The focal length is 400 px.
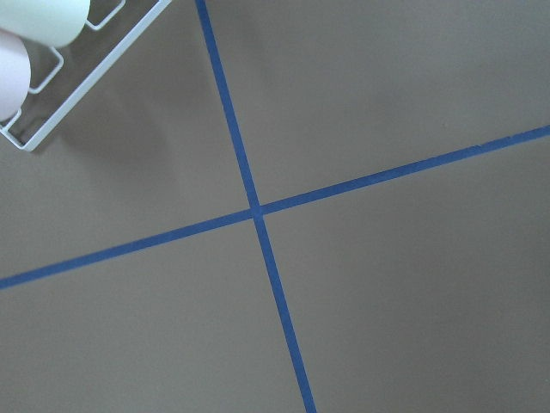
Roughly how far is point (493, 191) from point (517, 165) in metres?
0.04

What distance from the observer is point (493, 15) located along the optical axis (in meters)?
0.40

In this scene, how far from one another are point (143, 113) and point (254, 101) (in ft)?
0.36

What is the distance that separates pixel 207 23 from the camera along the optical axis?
40.3 cm

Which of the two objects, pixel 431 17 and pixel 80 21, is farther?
pixel 431 17

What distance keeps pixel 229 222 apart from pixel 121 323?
142 millimetres

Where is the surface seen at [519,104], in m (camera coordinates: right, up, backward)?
(0.245, 0.105, -0.399)

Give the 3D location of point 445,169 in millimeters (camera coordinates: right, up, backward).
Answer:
(168, 39, -396)

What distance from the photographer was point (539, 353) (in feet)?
1.27

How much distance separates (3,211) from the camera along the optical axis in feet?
1.29

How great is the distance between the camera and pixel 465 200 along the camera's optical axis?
15.51 inches

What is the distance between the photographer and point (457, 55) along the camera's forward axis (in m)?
0.40

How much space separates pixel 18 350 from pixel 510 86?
552mm

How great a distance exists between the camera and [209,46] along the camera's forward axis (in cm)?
40.2

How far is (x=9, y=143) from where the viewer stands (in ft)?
1.30

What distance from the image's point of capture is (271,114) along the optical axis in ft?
1.31

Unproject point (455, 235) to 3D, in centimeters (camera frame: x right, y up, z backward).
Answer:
(17.6, -2.6, -39.2)

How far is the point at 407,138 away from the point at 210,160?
19.7cm

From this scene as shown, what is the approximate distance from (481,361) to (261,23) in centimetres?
39.7

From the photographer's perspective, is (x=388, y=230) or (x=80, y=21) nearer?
(x=80, y=21)

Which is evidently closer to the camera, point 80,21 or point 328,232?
point 80,21
